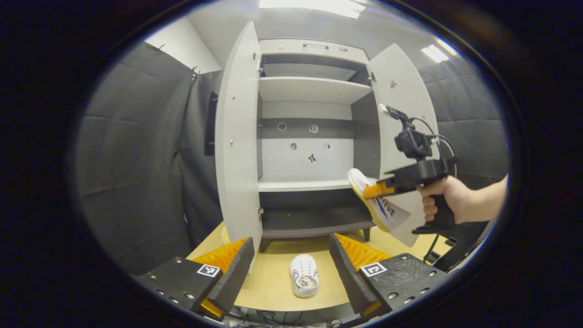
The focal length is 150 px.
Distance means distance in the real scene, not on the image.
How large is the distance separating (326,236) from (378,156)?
477mm

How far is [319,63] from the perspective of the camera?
524 mm

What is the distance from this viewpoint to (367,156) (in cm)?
62.2

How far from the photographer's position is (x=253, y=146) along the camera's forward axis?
1.438 feet

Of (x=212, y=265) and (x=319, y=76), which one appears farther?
(x=319, y=76)

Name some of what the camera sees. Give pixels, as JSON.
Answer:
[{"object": "table", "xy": [273, 278]}]

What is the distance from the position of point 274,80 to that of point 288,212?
2.244 ft

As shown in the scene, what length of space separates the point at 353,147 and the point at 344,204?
0.370m

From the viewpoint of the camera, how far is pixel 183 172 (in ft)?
2.656

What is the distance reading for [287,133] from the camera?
0.756m

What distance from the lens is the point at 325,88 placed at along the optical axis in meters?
0.552

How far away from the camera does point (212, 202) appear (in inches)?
33.86

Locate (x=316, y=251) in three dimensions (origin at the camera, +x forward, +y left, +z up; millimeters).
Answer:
(497, -104, -403)

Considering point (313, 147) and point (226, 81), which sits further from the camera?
point (313, 147)

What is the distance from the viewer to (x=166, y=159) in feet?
2.150

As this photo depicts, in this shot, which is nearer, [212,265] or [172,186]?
[212,265]

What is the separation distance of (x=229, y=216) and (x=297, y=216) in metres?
0.463

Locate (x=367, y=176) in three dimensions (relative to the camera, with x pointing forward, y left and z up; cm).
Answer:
(62.3, -36.2, -5.7)
